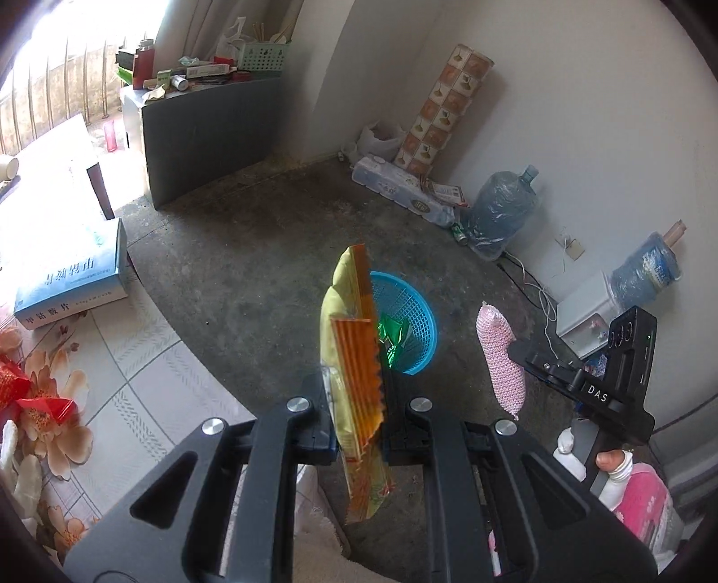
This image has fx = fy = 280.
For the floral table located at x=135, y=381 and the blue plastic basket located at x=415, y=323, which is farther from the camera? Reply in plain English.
When the floral table located at x=135, y=381 and the blue plastic basket located at x=415, y=323 are compared by camera distance, the farther is the blue plastic basket.
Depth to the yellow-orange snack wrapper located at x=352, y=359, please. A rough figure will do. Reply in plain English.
The yellow-orange snack wrapper located at x=352, y=359 sits 0.08 meters from the camera.
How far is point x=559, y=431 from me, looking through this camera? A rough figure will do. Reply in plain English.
Point x=559, y=431 appears at a camera distance of 0.81 meters.
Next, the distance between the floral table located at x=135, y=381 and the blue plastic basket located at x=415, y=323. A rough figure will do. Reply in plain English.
Measured in 3D, the distance from the floral table located at x=135, y=381 to the blue plastic basket located at x=415, y=323 is 0.59 meters.
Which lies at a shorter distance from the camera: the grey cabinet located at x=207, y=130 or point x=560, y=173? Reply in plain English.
Looking at the grey cabinet located at x=207, y=130 and point x=560, y=173, what sits nearer the lens is the grey cabinet located at x=207, y=130.
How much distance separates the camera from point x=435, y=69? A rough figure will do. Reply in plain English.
From the viewpoint of this photo, point x=435, y=69 is 1.08 meters away.
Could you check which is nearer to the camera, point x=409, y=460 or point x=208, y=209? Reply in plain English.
Point x=409, y=460 and point x=208, y=209 differ in depth, and the closer of them is point x=409, y=460.
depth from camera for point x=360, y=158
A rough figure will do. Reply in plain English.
Judging by eye, point x=360, y=158 is 1.28 meters from the camera.
